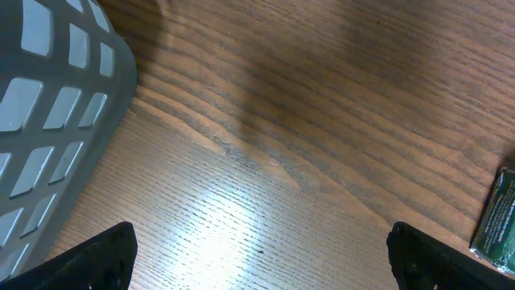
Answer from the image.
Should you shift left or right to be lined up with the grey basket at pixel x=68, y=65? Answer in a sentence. With the gripper as reference, the grey basket at pixel x=68, y=65 sits to the left.
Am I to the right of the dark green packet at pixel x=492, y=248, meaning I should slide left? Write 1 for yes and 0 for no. 0
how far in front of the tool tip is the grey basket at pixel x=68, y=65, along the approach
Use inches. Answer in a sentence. Along where the gripper points, the separation between its tips and the grey basket at pixel x=68, y=65 is 2.1 in.
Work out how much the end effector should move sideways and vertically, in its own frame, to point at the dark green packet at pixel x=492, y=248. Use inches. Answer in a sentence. To line the gripper up with the dark green packet at pixel x=492, y=248 in its own frame, it should move 6.1 in right and 2.5 in down.
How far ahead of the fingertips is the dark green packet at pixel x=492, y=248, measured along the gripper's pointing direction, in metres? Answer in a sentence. Along the gripper's pointing direction, the dark green packet at pixel x=492, y=248 lies ahead of the fingertips by 0.054 m.
